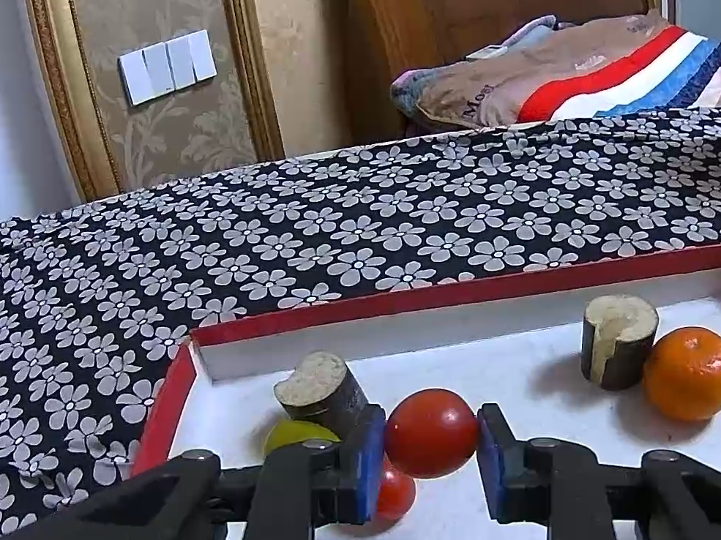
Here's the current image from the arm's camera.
> Cutting a strip off one side of this photo to lose the red tomato at (433, 425) but keep the orange at (689, 372), which side should I cut, left or right?
left
> Sweeping the orange at (689, 372) farther from the red tomato at (433, 425): fingers go on which side of the orange at (689, 372), right or left, in the camera view?
left
